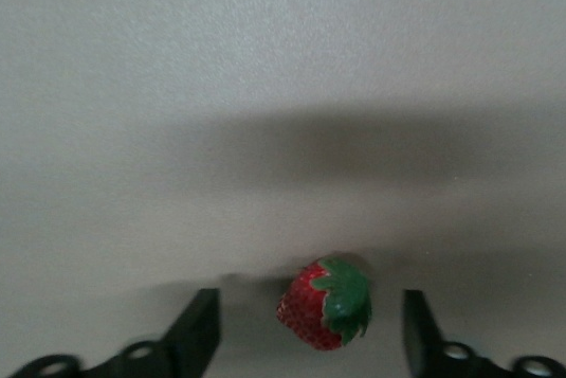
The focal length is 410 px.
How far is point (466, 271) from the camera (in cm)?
16.5
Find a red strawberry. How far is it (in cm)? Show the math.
Pixel: (325, 306)
Opposite edges: (302, 339), (359, 271)
Size in the image = sqrt((359 - 302)**2 + (339 - 271)**2) = 89 px
Actual size ~ 3.3 cm
Depth = focal length * actual size / size in the image = 410 * 3.3 / 89 = 15.2 cm
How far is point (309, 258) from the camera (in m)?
0.164
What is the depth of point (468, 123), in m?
0.155
